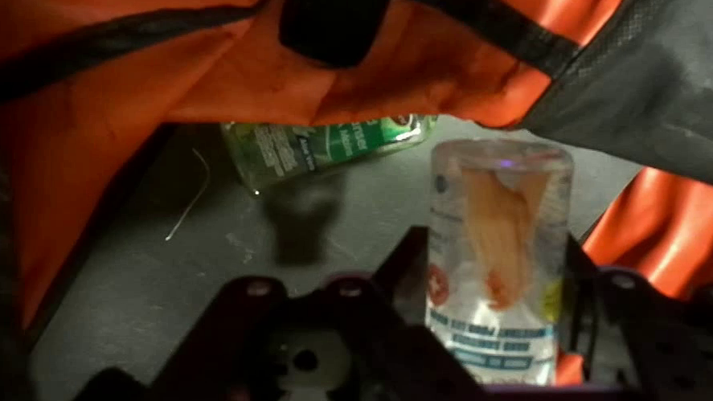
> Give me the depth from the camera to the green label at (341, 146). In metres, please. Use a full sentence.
The green label at (341, 146) appears at a camera distance of 0.24 metres.
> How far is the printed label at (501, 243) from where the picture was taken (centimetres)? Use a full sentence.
The camera sees the printed label at (501, 243) at a depth of 14 centimetres.
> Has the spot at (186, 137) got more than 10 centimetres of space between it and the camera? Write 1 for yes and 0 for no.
1
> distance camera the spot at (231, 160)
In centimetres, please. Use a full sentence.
The camera sees the spot at (231, 160) at a depth of 26 centimetres.
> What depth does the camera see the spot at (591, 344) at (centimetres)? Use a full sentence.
Seen from the camera, the spot at (591, 344) lies at a depth of 12 centimetres.
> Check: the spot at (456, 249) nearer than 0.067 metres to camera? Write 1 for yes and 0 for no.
0
